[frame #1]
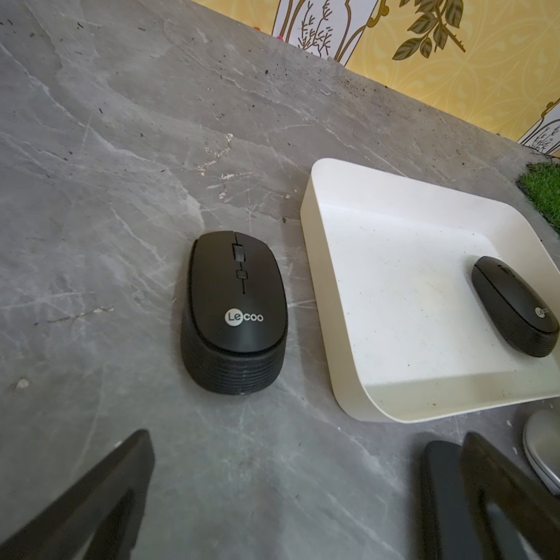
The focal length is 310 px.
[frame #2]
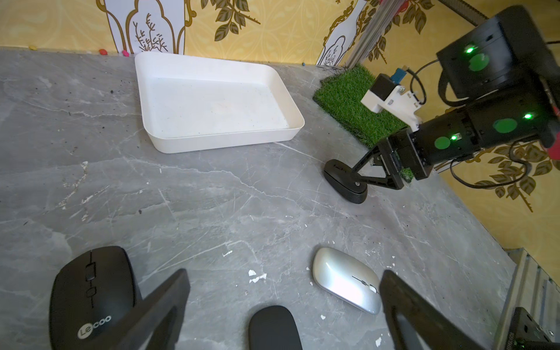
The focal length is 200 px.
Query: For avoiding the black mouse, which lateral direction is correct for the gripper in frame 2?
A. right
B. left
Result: A.
